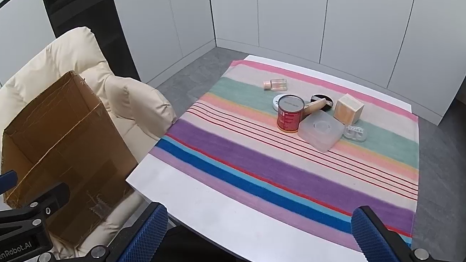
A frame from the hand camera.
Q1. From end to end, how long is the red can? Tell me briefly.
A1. It's about 7.9 cm long.

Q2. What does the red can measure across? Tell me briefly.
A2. Looks like 4.8 cm.

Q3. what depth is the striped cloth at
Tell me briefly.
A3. 45.1 cm from the camera.

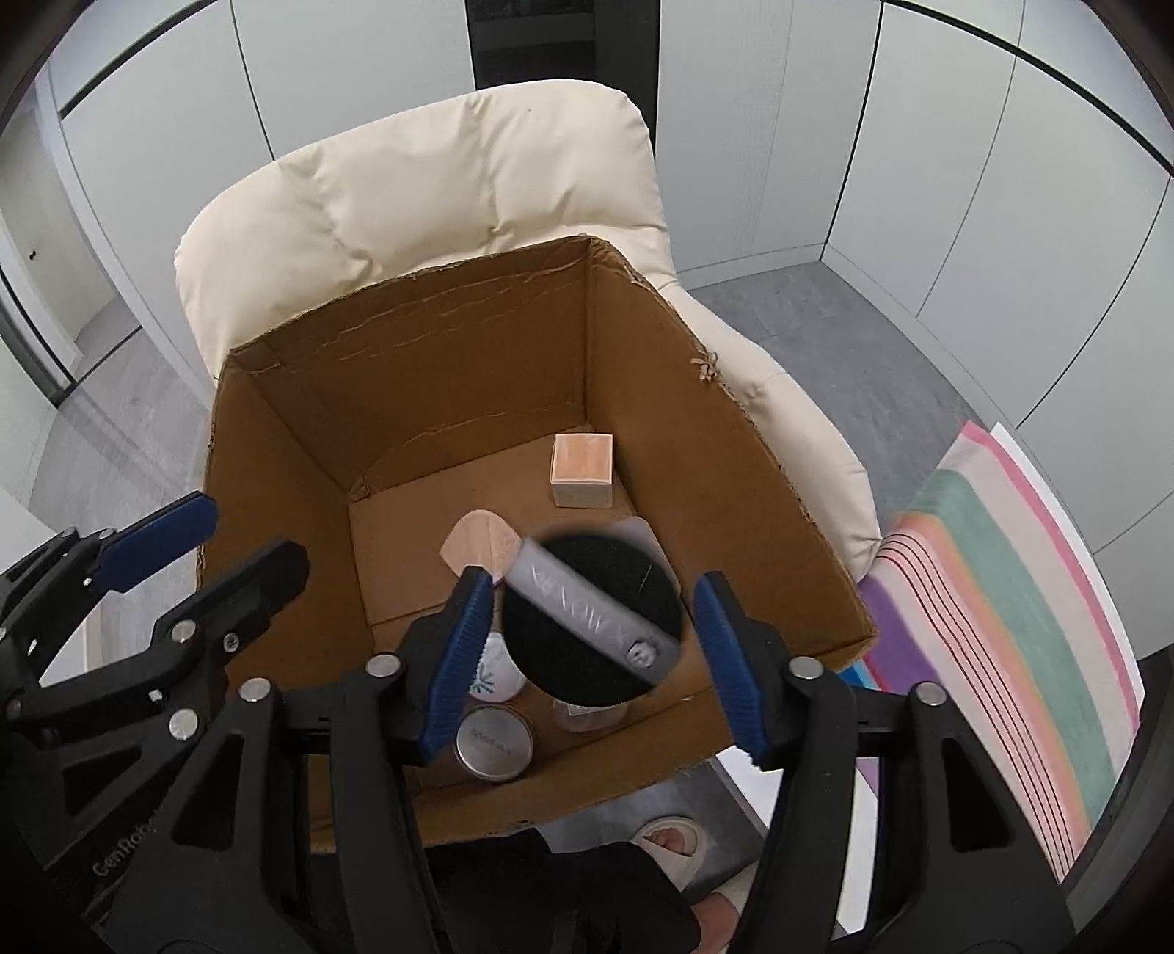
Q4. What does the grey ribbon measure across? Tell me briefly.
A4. Looks like 1.4 cm.

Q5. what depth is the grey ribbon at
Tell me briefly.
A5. 11.5 cm from the camera.

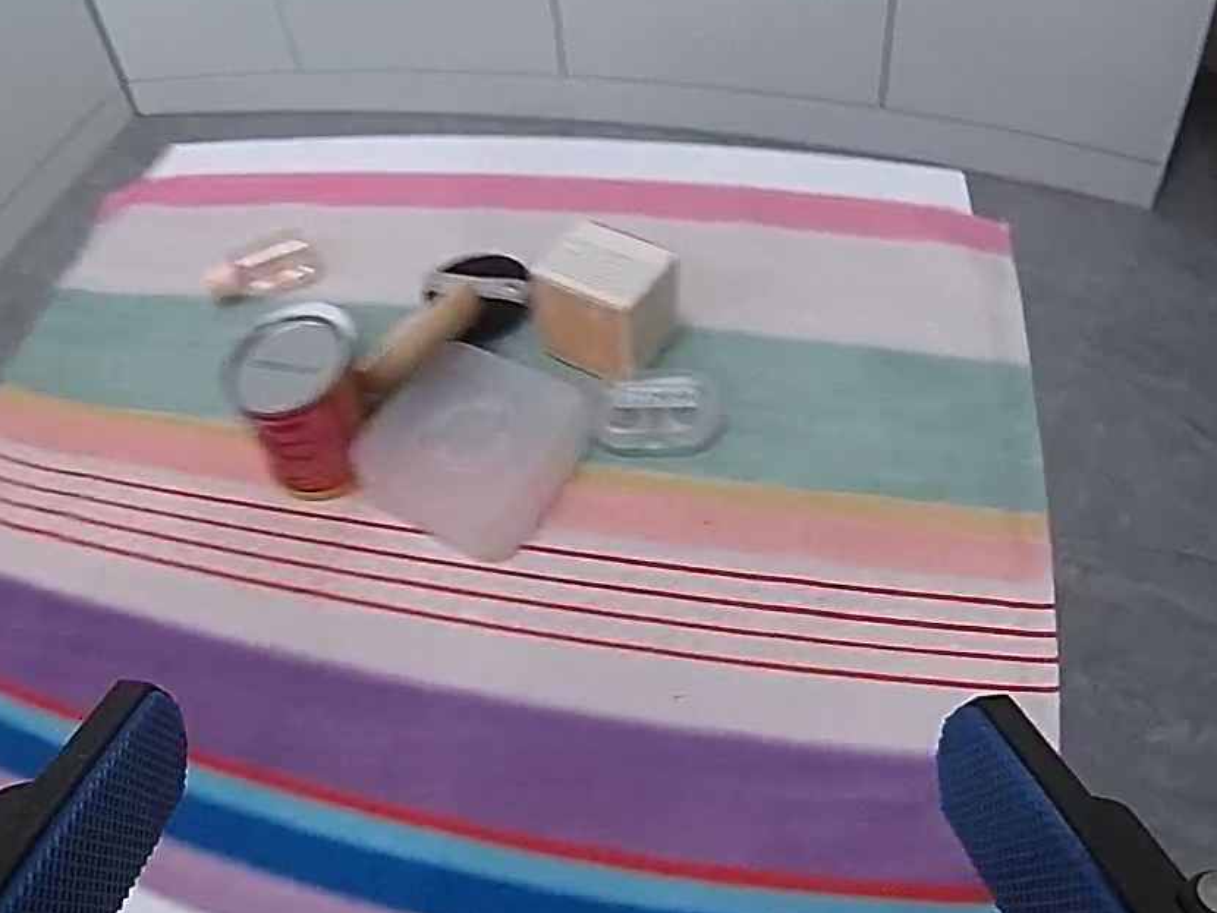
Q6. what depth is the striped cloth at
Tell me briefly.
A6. 29.8 cm from the camera.

